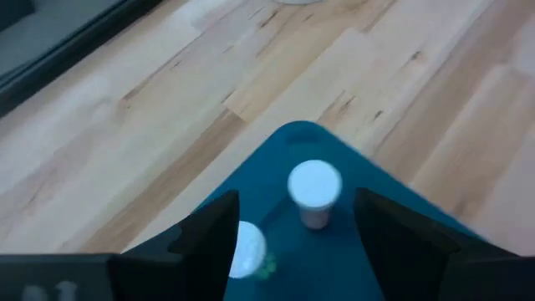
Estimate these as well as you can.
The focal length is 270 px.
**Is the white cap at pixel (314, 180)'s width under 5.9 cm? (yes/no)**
Yes

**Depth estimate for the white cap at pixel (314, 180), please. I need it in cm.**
14.1 cm

